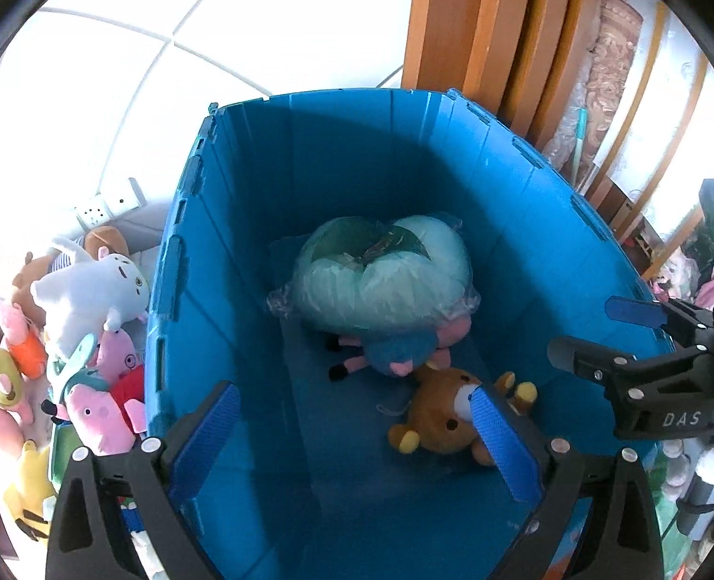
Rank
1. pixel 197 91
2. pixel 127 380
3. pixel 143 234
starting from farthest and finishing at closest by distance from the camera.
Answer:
pixel 143 234 → pixel 197 91 → pixel 127 380

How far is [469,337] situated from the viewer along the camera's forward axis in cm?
45.6

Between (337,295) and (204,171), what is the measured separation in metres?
0.201

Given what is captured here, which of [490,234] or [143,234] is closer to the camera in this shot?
[490,234]

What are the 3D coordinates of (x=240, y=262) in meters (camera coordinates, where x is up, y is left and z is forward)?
(0.033, 0.133, 0.308)

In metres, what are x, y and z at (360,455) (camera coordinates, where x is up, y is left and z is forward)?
(-0.227, -0.005, 0.349)

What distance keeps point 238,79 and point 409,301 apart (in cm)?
50.7

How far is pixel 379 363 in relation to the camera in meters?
0.364

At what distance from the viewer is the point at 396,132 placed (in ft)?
1.458

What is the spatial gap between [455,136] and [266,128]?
30.1cm

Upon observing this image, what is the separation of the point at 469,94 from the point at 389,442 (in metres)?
0.659

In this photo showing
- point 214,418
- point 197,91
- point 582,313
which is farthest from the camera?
point 197,91

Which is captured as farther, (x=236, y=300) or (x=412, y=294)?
(x=412, y=294)

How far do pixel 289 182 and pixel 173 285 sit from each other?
361 mm

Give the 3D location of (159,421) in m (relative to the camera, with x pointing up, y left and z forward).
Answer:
(-0.060, 0.092, 0.100)

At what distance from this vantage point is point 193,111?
0.411 m

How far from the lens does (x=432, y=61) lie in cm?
40.2

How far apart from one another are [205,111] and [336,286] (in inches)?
17.68

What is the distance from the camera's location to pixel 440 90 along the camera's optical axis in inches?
18.09

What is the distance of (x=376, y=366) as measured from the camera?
1.217 ft

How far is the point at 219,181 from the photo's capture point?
0.905 feet

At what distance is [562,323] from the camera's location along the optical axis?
0.277 metres

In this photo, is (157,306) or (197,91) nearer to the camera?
(157,306)
